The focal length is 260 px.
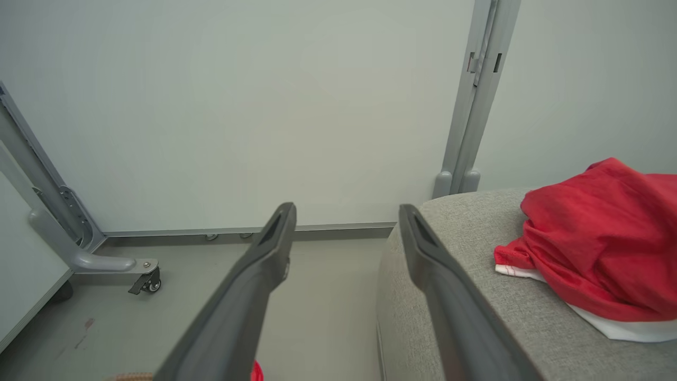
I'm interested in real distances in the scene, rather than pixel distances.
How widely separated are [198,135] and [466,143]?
24.04 inches

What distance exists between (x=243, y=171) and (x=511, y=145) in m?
0.64

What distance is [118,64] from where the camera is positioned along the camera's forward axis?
0.48m

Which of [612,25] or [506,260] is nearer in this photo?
[506,260]

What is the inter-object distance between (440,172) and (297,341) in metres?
0.50

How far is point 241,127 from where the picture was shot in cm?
56.5

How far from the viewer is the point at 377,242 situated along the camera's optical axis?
2.516 ft

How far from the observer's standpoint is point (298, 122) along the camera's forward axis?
0.56m

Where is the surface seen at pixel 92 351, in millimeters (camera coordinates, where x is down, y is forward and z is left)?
(343, 524, 525)

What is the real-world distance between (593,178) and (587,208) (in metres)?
0.03

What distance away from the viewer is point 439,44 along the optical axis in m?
0.49

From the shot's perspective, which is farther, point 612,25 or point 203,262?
point 203,262

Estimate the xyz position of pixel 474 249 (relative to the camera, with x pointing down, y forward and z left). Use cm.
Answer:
(6.4, 28.1, -14.9)

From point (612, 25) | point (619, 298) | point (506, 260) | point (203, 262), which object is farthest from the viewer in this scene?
point (203, 262)

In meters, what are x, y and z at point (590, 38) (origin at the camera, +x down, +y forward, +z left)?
(-0.297, 0.475, -0.493)

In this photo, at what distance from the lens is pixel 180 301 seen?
0.62 metres

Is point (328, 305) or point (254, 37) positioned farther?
point (328, 305)

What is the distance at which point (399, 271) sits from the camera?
332mm

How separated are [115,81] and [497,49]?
76.1 cm

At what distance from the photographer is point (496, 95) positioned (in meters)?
0.54

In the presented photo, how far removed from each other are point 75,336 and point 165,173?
415 mm

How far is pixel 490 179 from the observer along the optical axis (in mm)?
653

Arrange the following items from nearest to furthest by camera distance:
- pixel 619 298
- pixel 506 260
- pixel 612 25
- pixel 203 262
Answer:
pixel 619 298
pixel 506 260
pixel 612 25
pixel 203 262
